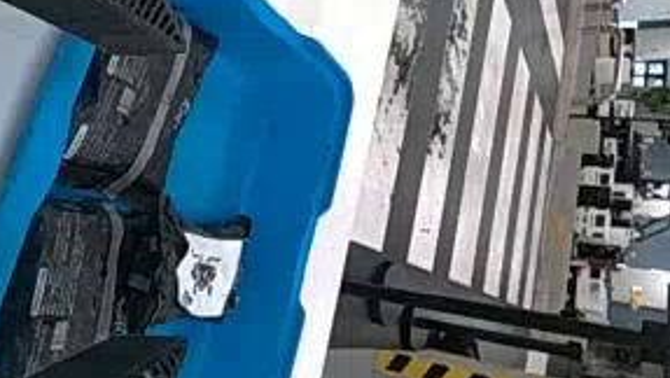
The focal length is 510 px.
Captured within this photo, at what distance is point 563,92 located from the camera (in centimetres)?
642.4

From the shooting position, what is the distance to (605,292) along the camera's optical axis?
27.952ft

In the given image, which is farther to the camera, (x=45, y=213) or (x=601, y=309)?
(x=601, y=309)

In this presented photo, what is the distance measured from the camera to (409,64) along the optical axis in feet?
8.30

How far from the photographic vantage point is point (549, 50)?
5767 mm

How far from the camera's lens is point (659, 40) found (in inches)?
353.83

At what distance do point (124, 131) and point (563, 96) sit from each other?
22.787 ft

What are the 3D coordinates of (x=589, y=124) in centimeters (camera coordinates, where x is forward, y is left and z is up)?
(659.1, -343.2, 86.7)

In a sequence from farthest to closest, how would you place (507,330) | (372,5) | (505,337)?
(507,330) > (505,337) > (372,5)

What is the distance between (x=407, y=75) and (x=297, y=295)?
87.31 inches

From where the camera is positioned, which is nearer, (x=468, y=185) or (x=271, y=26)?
(x=271, y=26)

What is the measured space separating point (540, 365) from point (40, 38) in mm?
7787

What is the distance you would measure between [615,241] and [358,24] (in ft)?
32.45

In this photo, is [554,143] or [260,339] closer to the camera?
[260,339]

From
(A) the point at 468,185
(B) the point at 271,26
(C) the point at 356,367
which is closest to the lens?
(B) the point at 271,26

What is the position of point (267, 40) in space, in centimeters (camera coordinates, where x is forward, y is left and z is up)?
(38.7, 5.0, 11.2)

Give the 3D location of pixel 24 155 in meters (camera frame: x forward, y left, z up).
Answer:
(0.241, 0.141, 0.015)

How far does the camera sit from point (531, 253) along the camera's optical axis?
5772 mm

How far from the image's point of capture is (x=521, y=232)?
5234 mm

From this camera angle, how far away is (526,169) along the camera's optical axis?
5114 millimetres

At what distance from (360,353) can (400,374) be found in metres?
0.24

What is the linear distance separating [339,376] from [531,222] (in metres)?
4.14

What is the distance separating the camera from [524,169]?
16.532 feet
